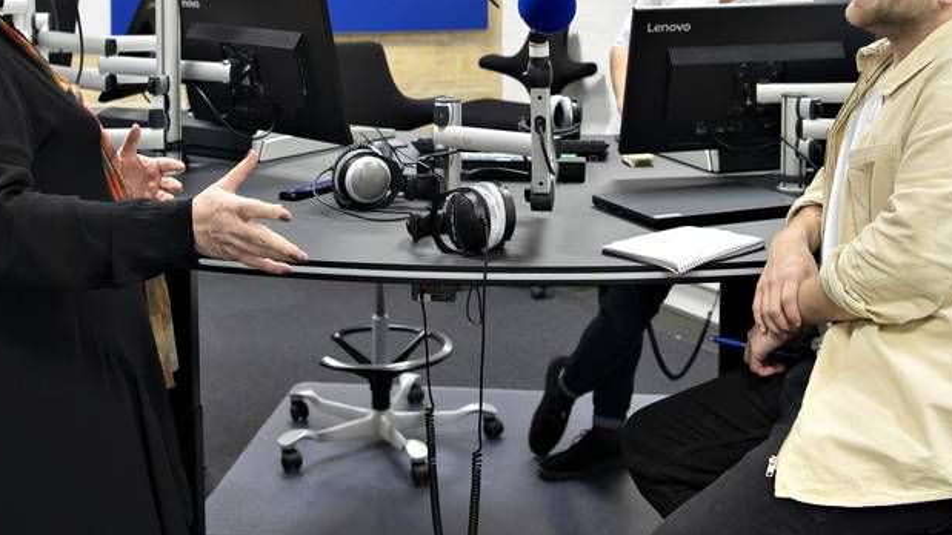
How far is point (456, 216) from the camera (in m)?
2.211
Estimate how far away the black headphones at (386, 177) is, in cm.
260.5
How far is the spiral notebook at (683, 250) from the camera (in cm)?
225.8
